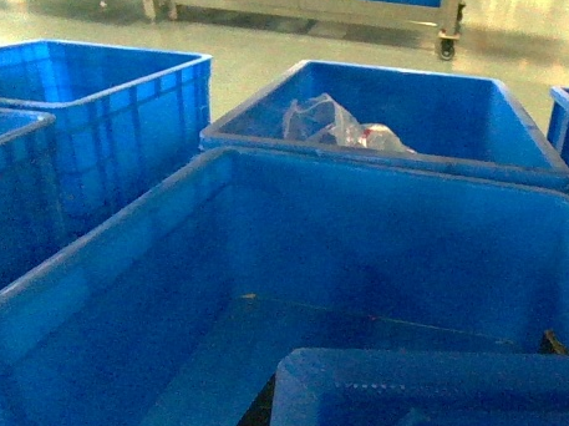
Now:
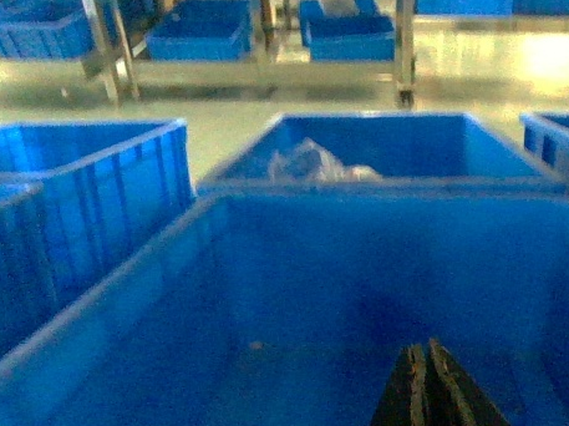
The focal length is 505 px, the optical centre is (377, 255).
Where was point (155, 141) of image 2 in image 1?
[175, 76]
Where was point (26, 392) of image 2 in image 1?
[1, 337]
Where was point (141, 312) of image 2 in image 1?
[126, 263]
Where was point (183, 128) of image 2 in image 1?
[207, 64]
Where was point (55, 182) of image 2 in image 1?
[69, 112]
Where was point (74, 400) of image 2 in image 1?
[49, 345]
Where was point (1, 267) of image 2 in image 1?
[10, 194]
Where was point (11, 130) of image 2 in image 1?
[39, 47]
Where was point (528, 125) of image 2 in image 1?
[557, 100]
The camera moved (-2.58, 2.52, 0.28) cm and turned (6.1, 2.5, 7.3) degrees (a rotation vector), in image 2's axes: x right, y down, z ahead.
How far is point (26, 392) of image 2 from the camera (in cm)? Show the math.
Match in image 1: (1, 337)
Lens distortion: small
With the camera's turn undone = (1, 337) rotated by (-6.1, -2.5, -7.3) degrees = (-28, 449)
Disparity in y = 449 - 392 = 57 px
Pixels from centre = 449 - 255 = 194 px
Depth = (focal length * move down - pixels from centre * move ahead) / disparity = (505 * 2.52 - 194 * 0.28) / 57 = (1272.6 - 54.32) / 57 = 1218.28 / 57 = 21.4 cm
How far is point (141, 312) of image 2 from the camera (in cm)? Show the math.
Match in image 1: (126, 263)
Lens distortion: small
With the camera's turn undone = (126, 263) rotated by (-6.1, -2.5, -7.3) degrees = (102, 352)
Disparity in y = 352 - 312 = 40 px
Pixels from centre = 352 - 255 = 97 px
Depth = (focal length * move down - pixels from centre * move ahead) / disparity = (505 * 2.52 - 97 * 0.28) / 40 = (1272.6 - 27.16) / 40 = 1245.44 / 40 = 31.1 cm
